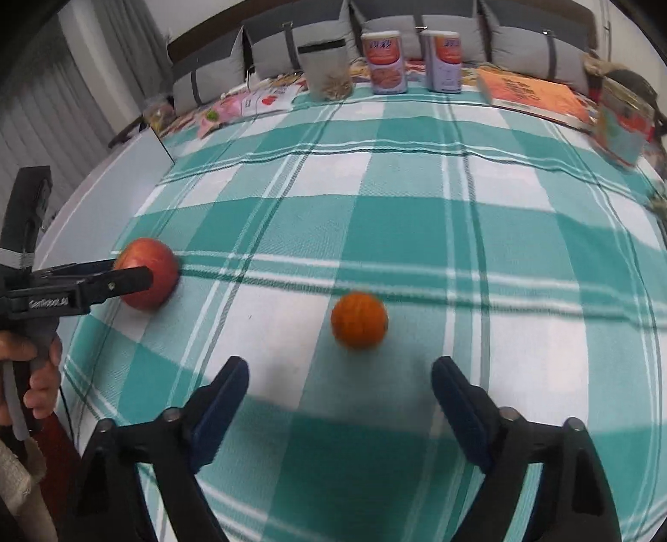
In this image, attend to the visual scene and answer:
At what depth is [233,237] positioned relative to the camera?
234 mm

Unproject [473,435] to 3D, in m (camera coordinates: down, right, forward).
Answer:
(0.047, 0.041, 0.057)

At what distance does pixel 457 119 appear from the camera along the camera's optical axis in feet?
0.932

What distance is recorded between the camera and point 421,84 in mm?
396

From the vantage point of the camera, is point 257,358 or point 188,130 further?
point 188,130

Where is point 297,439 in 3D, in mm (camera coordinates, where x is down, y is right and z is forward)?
(93, -20, 124)

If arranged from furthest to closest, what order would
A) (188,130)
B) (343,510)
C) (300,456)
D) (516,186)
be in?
1. (188,130)
2. (516,186)
3. (300,456)
4. (343,510)

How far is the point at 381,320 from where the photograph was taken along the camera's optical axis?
13.7 cm

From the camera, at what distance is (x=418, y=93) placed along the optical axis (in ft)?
1.185

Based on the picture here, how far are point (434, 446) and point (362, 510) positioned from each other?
0.052m

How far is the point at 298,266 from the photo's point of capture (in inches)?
7.65

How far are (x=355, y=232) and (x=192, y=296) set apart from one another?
0.483 ft

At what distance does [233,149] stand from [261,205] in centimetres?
19.3

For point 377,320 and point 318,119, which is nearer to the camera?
point 377,320

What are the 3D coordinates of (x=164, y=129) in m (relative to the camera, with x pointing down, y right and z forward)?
(-0.871, -1.012, 1.179)

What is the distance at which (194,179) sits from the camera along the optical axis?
347 millimetres

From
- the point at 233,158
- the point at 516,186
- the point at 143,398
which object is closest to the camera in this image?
the point at 143,398

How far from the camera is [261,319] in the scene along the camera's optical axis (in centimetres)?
17.5

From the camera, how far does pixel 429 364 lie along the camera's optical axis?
0.132 metres

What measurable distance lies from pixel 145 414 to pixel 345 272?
7.77 inches

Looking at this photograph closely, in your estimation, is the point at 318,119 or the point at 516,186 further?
the point at 318,119

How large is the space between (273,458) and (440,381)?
103 mm

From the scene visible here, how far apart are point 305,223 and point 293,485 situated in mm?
192
